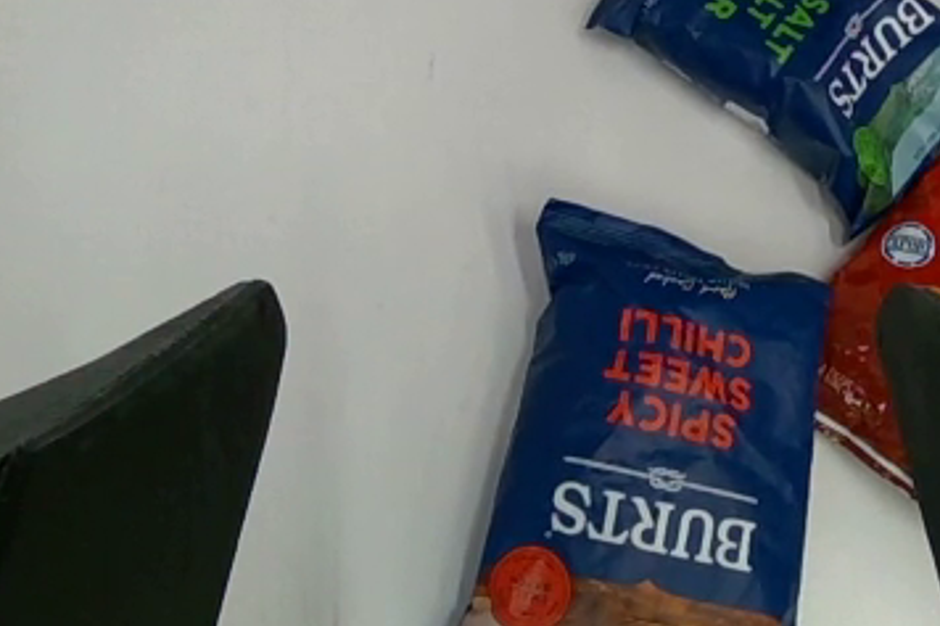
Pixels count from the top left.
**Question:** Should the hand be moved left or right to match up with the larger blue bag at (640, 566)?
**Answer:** Right.

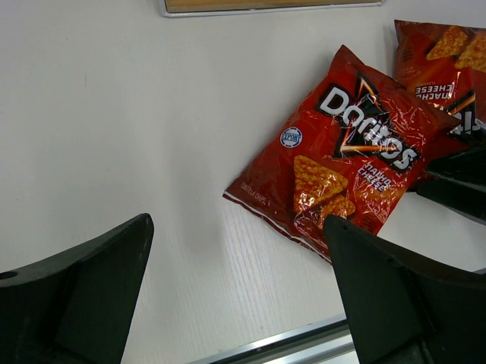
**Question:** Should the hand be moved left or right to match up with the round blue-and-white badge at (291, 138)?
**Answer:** Right.

